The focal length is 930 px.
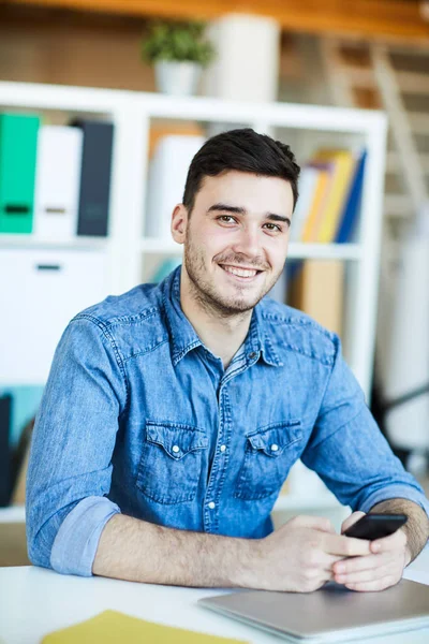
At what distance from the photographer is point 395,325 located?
4422mm

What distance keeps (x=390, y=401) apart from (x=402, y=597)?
328 cm

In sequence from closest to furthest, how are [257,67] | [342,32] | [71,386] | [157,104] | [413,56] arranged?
1. [71,386]
2. [157,104]
3. [257,67]
4. [342,32]
5. [413,56]

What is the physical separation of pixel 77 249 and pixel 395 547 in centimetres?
190

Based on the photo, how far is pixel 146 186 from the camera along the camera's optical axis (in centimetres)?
321

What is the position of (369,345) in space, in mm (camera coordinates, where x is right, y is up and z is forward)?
(536, -80, 3217)

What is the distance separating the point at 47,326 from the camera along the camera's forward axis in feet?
9.54

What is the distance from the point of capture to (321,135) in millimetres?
4789

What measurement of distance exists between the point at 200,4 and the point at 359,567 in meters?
4.06

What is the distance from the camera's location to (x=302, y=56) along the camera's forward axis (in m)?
6.39

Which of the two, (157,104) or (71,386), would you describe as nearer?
(71,386)

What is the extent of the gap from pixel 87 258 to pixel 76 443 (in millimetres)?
1641

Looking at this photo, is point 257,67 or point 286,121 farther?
point 257,67

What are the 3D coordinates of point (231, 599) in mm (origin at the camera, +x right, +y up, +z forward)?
(19, -325, 1090)

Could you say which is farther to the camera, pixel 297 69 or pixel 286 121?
pixel 297 69

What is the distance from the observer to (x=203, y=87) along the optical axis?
192 inches

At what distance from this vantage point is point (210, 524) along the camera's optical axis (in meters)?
1.59

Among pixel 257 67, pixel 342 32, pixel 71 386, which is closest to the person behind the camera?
pixel 71 386

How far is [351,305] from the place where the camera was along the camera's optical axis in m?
3.24

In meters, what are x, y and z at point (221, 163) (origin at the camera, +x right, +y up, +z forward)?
(0.01, 0.26, 1.53)

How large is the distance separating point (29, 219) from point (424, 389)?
7.08 feet

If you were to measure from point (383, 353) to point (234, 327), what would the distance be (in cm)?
320

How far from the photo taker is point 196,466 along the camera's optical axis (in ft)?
5.08
